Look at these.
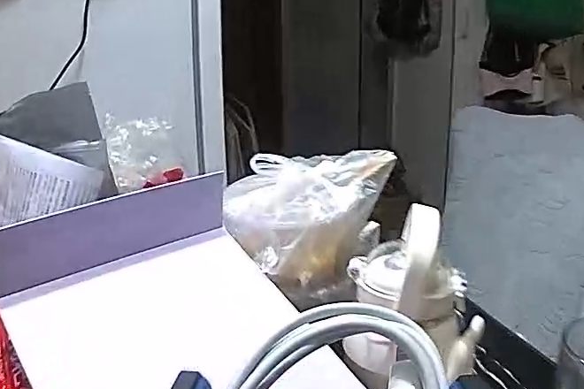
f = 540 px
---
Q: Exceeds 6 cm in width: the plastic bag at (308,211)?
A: Yes
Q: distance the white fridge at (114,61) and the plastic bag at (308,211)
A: Roughly 61.1 cm
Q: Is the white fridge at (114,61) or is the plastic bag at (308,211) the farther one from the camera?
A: The white fridge
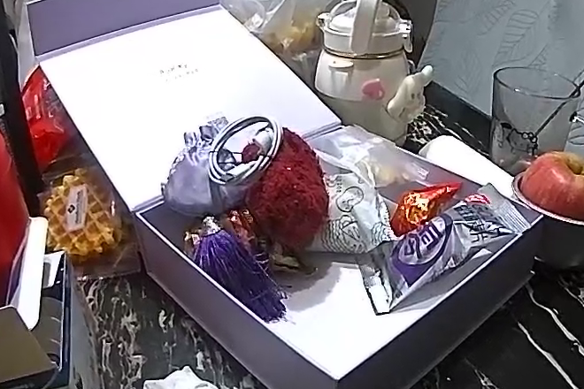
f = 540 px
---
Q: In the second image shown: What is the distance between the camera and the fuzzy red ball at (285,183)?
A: Roughly 37.2 cm
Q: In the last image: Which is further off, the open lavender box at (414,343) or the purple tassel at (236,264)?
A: The purple tassel
